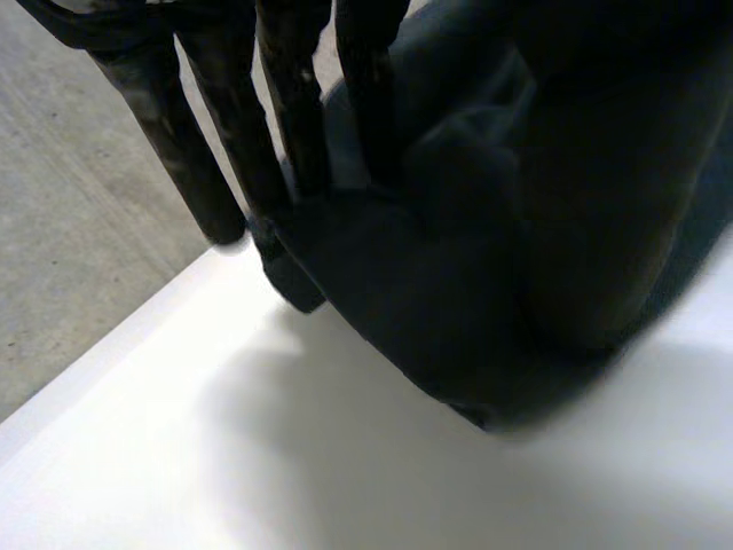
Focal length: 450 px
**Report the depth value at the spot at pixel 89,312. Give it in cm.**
Roughly 47.0 cm.

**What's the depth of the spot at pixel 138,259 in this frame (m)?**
I'd say 0.502 m.

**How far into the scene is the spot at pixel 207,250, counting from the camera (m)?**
Somewhere near 0.552 m.

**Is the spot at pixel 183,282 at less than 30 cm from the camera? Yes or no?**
No.

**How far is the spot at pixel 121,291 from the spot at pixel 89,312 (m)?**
approx 0.037 m

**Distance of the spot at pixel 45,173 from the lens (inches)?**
The depth is 17.7 in.

